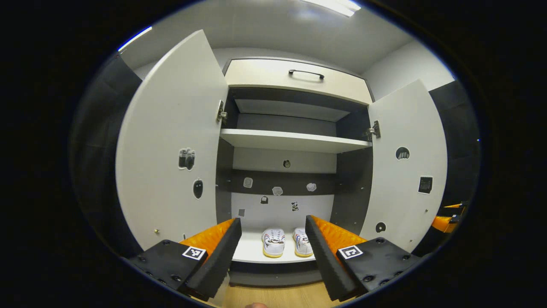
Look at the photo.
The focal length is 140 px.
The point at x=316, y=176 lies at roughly 0.61 m from the camera.
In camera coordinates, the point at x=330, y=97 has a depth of 0.40 m.
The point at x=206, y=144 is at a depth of 0.30 m.
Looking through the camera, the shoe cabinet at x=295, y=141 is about 0.43 m away.
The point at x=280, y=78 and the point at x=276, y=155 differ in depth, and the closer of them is the point at x=280, y=78.
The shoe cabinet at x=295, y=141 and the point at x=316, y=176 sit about 0.28 m from each other.
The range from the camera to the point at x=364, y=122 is 0.43 m.
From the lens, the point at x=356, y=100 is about 0.38 m away.
